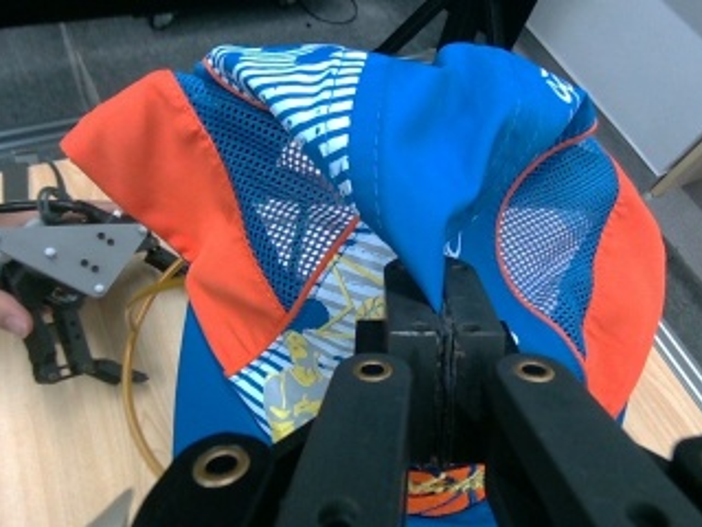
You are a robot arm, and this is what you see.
Give me the depth of pixel [687, 337].
Answer: Depth: 47.2 inches.
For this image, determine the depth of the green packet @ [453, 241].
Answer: I'd need a view that shows the green packet, and this one doesn't.
Can the camera see the fabric right now?
Answer: yes
Estimate the distance that separates pixel [595, 91] and pixel [406, 308].
Answer: Approximately 65.6 inches.
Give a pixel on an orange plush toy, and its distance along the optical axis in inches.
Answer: I can't spot any orange plush toy.
